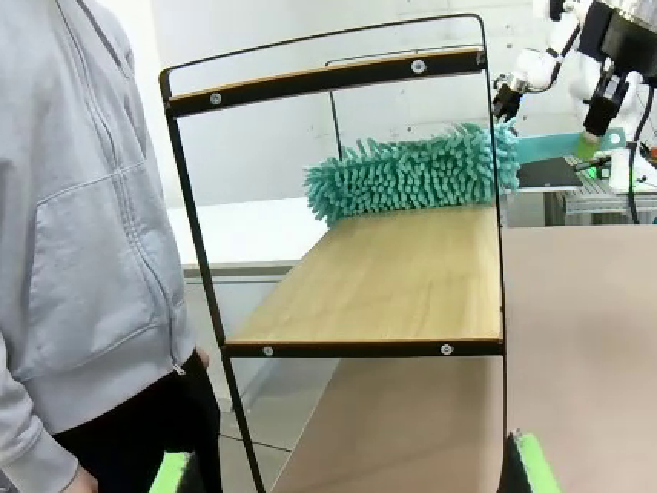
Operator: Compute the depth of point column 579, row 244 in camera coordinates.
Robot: Around 943 millimeters.
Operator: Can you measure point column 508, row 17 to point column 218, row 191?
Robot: About 2021 millimeters apart.
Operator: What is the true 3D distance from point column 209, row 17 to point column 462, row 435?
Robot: Straight line: 2150 millimeters.
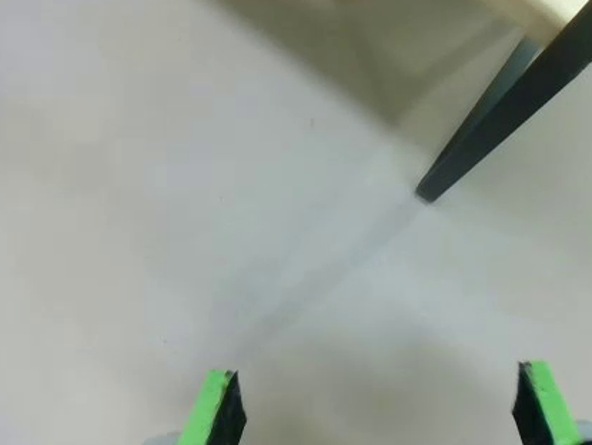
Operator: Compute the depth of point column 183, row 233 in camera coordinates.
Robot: Around 267 millimeters.
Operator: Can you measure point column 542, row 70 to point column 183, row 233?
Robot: About 196 millimeters apart.
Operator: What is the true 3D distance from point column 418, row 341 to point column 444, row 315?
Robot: Straight line: 19 millimeters.
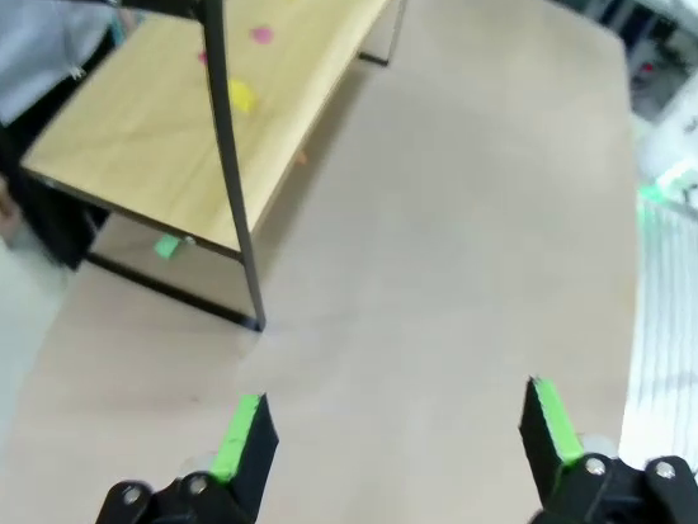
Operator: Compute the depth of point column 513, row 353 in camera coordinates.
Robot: Around 437 millimeters.
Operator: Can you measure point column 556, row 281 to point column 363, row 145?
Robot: About 270 millimeters apart.
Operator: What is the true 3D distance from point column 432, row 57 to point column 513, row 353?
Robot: Straight line: 422 millimeters.
